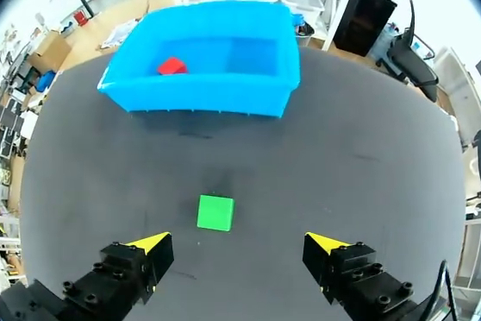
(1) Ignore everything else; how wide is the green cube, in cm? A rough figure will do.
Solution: 3 centimetres
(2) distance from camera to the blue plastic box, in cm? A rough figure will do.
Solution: 23 centimetres
